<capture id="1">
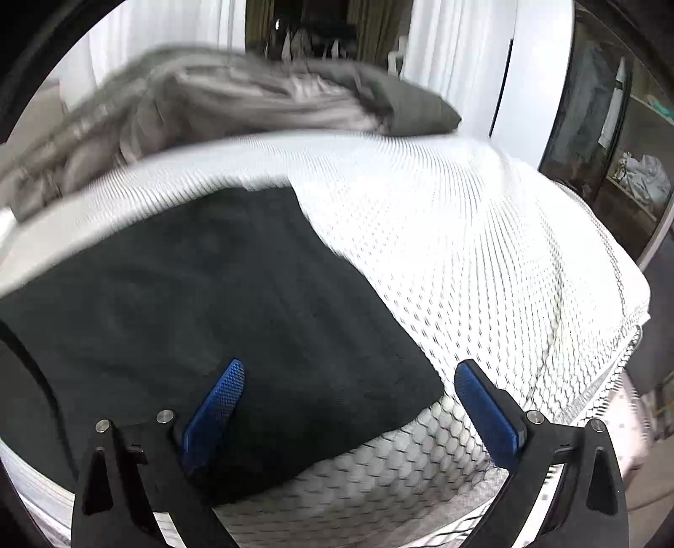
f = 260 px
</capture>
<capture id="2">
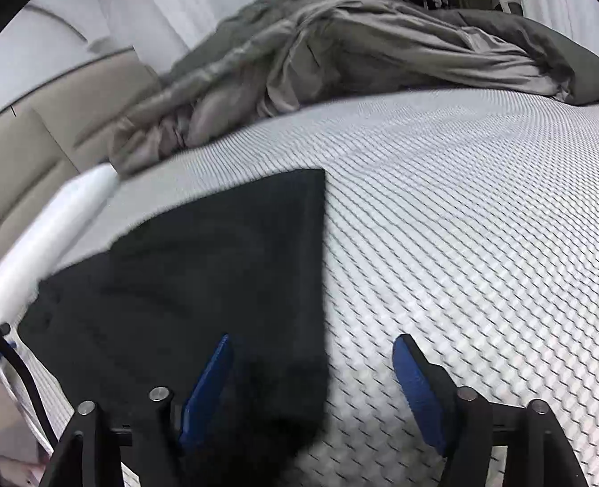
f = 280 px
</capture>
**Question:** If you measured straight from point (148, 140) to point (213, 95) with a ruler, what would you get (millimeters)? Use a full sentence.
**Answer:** Going straight from point (148, 140) to point (213, 95) covers 275 mm.

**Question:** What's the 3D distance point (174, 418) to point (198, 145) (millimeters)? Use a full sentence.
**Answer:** The straight-line distance between point (174, 418) and point (198, 145) is 801 mm.

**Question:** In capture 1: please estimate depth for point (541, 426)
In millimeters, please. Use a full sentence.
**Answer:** The picture puts point (541, 426) at a depth of 58 mm.

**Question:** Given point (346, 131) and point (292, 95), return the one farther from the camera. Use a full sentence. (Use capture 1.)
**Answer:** For point (346, 131) versus point (292, 95), the deeper object is point (346, 131).

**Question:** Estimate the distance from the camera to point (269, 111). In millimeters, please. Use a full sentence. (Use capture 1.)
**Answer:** Along the camera's viewing axis, point (269, 111) is 543 mm out.

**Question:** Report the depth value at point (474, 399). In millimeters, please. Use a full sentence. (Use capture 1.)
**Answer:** Measured from the camera, point (474, 399) is 92 mm away.

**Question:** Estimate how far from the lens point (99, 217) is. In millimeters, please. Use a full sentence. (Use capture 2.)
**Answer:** The distance between the lens and point (99, 217) is 687 mm.

